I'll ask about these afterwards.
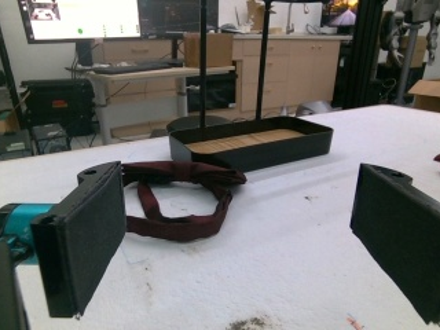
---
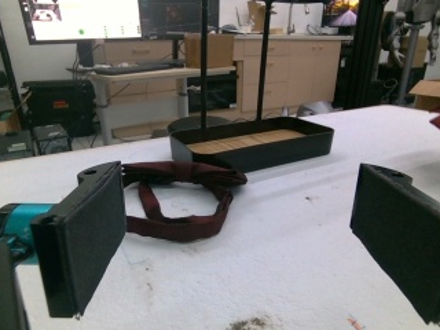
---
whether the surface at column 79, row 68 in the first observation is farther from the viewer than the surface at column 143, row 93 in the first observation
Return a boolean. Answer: False
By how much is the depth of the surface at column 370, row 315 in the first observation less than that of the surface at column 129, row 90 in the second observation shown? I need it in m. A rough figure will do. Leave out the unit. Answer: 2.2
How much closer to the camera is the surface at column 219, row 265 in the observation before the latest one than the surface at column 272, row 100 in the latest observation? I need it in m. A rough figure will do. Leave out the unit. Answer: 2.7
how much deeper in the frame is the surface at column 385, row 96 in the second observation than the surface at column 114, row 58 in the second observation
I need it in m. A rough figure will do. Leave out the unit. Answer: 0.6
